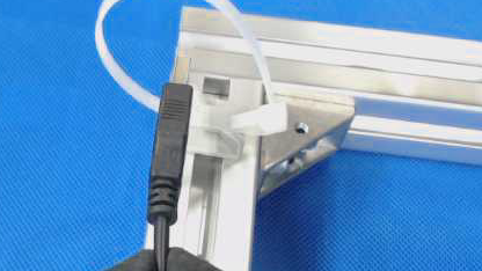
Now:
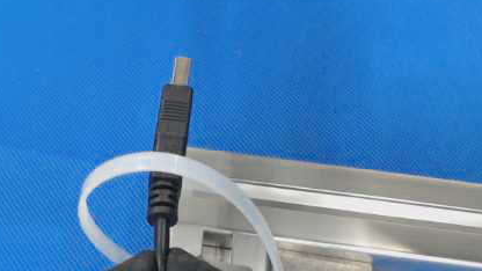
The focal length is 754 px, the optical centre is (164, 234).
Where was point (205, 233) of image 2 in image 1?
[206, 80]
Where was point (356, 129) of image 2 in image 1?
[349, 4]
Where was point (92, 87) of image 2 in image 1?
out of view
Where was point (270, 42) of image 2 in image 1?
out of view
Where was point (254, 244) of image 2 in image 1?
[250, 89]
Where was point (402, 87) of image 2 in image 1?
out of view
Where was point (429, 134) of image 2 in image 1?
[418, 9]
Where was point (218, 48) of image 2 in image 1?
out of view
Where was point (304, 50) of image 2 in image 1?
out of view
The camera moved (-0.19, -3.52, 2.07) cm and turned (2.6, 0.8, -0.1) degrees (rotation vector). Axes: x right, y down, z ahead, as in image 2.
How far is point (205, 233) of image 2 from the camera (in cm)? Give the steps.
Same point in image 1: (206, 80)
Lens distortion: small
Corrected for the turn = (206, 80) rotated by (-2.6, -0.8, 0.1) degrees = (195, 115)
Parallax in y = 115 - 233 = -118 px
Pixels from centre = 115 - 234 = -119 px
Depth = (focal length * move down - pixels from centre * move ahead) / parallax = (754 * (-3.52) - (-119) * 2.07) / (-118) = (-2654.08 - (-246.33)) / (-118) = -2407.75 / (-118) = 20.4 cm
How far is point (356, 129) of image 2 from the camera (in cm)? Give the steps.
Same point in image 1: (349, 4)
Lens distortion: small
Corrected for the turn = (349, 4) rotated by (-2.6, -0.8, 0.1) degrees = (336, 42)
Parallax in y = 42 - 129 = -87 px
Pixels from centre = 42 - 234 = -192 px
Depth = (focal length * move down - pixels from centre * move ahead) / parallax = (754 * (-3.52) - (-192) * 2.07) / (-87) = (-2654.08 - (-397.44)) / (-87) = -2256.64 / (-87) = 25.9 cm
